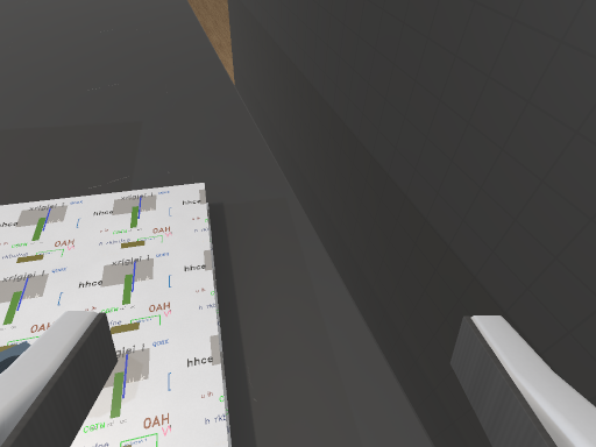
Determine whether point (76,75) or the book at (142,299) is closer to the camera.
the book at (142,299)
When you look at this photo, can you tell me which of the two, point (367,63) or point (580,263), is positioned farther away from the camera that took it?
point (367,63)
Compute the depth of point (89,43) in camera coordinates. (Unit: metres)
0.478 m
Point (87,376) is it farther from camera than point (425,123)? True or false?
false
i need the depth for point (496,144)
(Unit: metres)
0.254 m
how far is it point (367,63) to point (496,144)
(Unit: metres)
0.183 m
